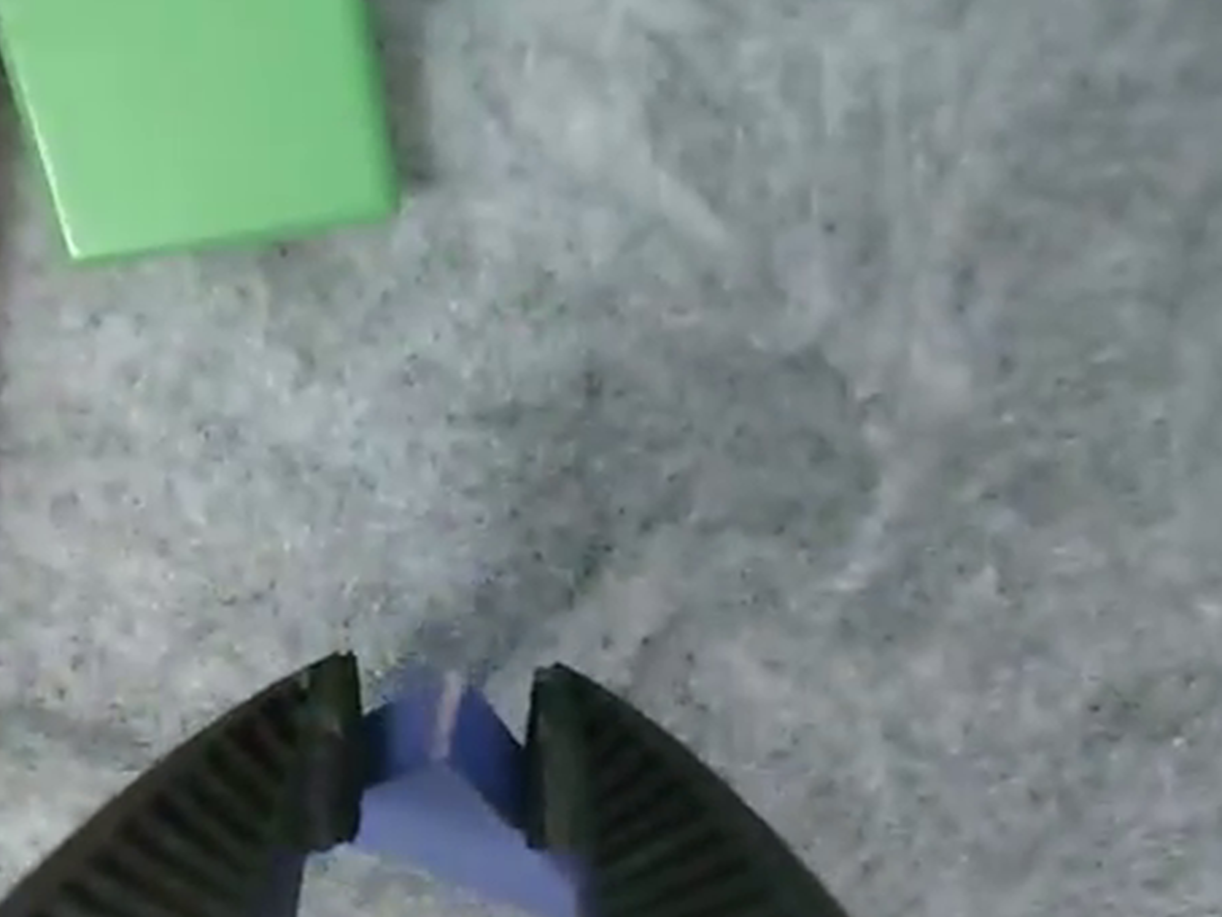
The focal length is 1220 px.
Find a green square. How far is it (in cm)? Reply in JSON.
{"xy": [179, 49], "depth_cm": 12.0}
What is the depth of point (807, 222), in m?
0.134
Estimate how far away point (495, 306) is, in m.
0.138
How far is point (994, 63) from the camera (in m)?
0.128
